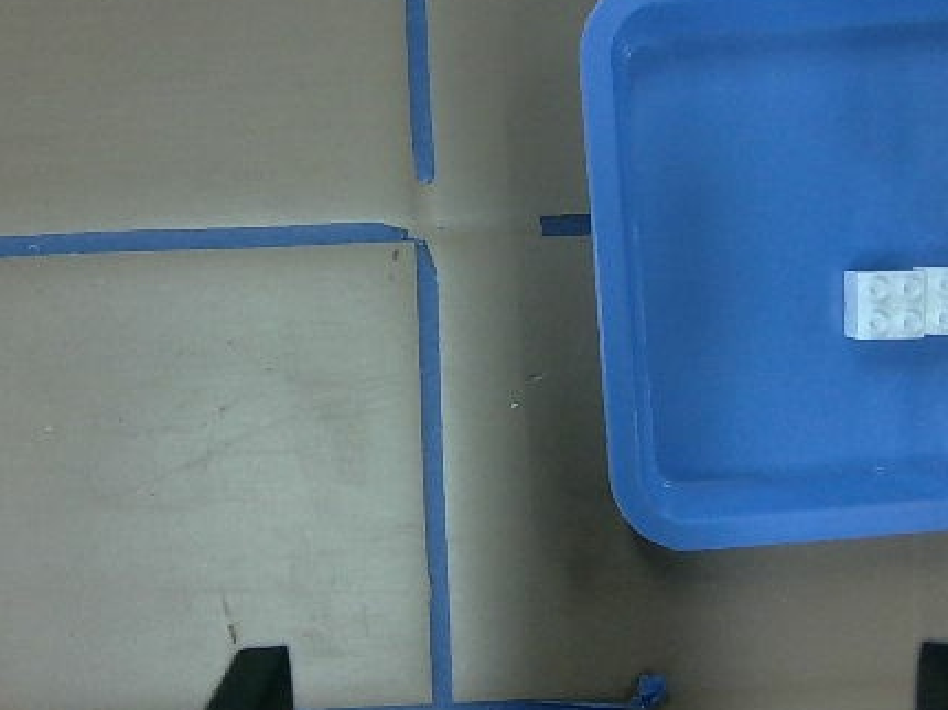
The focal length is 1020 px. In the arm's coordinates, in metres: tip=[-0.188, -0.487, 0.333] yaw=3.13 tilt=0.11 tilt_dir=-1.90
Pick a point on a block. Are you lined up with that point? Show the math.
Block: at (885, 300)
Where the gripper would land: (538, 399)
Offset right in the picture ≈ 0.163 m
Offset up in the picture ≈ 0.046 m
Picture right, in the arm's axes = (cos(yaw), sin(yaw)) = (cos(3.13), sin(3.13)) = (-1.000, 0.012)
Picture up, in the arm's axes = (-sin(yaw), cos(yaw)) = (-0.012, -1.000)
Move = offset right · picture right + offset up · picture up = 0.163 · (-1.000, 0.012) + 0.046 · (-0.012, -1.000) = (-0.164, -0.044) m
Goal = tip + move = (-0.188, -0.487) + (-0.164, -0.044) = (-0.352, -0.531) m
Distance to move = √((-0.164)² + (-0.044)²) = 0.170 m
Lined up (within 0.02 m)? 0.170 ≥ 0.02, so no
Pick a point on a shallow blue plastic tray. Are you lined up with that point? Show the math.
Shallow blue plastic tray: at (801, 124)
Where the gripper would land: (538, 399)
Offset right in the picture ≈ 0.129 m
Offset up in the picture ≈ 0.133 m
Picture right, in the arm's axes = (cos(yaw), sin(yaw)) = (cos(3.13), sin(3.13)) = (-1.000, 0.012)
Picture up, in the arm's axes = (-sin(yaw), cos(yaw)) = (-0.012, -1.000)
Move = offset right · picture right + offset up · picture up = 0.129 · (-1.000, 0.012) + 0.133 · (-0.012, -1.000) = (-0.131, -0.131) m
Goal = tip + move = (-0.188, -0.487) + (-0.131, -0.131) = (-0.319, -0.618) m
Distance to move = √((-0.131)² + (-0.131)²) = 0.185 m
Lined up (within 0.02 m)? 0.185 ≥ 0.02, so no
